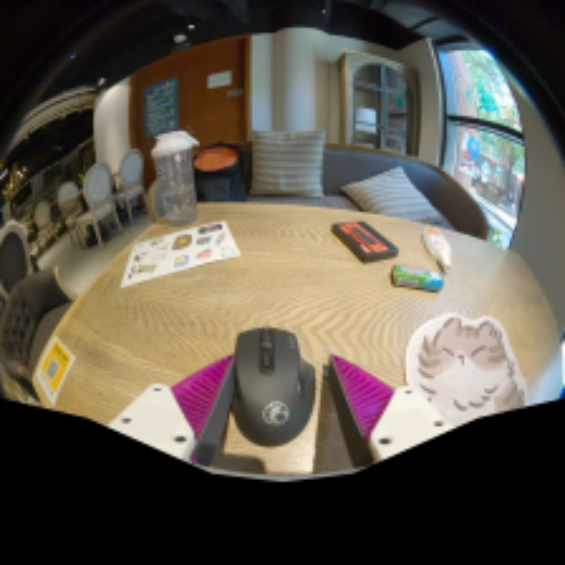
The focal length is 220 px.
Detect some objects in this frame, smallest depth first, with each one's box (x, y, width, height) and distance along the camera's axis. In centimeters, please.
1. green cylindrical can: [391, 265, 53, 28], 29.1 cm
2. clear plastic bottle: [151, 131, 48, 93], 34.7 cm
3. black red cassette tape: [333, 222, 66, 40], 37.9 cm
4. white sticker sheet: [121, 222, 119, 66], 40.2 cm
5. striped pillow: [341, 166, 103, 58], 104.7 cm
6. black bag: [194, 144, 51, 58], 105.3 cm
7. striped pillow: [250, 131, 75, 66], 115.0 cm
8. white chair: [116, 149, 30, 73], 225.7 cm

